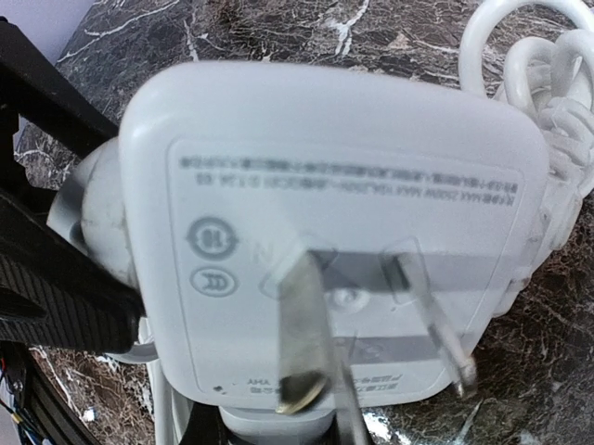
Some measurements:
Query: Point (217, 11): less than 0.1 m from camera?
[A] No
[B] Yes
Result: A
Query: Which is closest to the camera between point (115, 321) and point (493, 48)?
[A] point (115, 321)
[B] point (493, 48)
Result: A
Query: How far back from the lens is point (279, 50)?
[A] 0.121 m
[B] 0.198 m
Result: B
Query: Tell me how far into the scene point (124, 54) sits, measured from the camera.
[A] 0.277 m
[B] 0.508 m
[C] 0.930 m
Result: A
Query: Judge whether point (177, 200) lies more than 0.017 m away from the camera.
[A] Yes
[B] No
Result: A
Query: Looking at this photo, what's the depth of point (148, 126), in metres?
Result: 0.030 m
